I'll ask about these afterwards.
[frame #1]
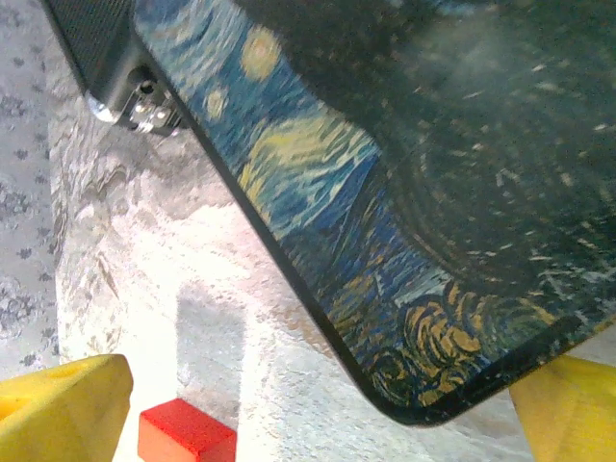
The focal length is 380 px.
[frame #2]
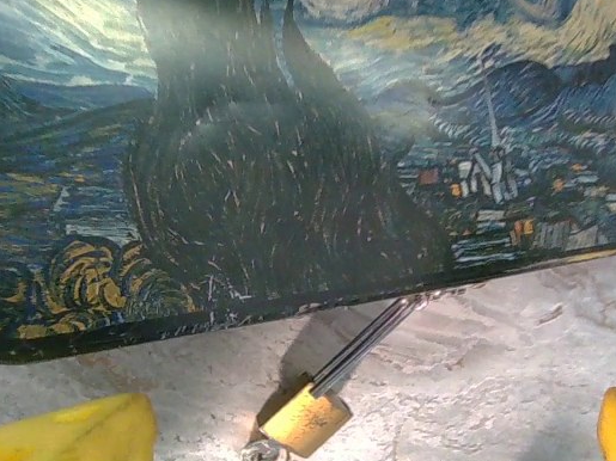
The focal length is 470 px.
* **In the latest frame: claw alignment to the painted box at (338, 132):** 1 cm left, then 4 cm up
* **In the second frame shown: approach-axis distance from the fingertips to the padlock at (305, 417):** 6 cm
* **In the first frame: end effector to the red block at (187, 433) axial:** 8 cm
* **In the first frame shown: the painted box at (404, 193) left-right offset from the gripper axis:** 2 cm right
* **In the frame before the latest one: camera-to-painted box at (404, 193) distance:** 8 cm
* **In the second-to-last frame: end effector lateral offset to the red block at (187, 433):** 7 cm left
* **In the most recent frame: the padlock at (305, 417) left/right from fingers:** 2 cm left
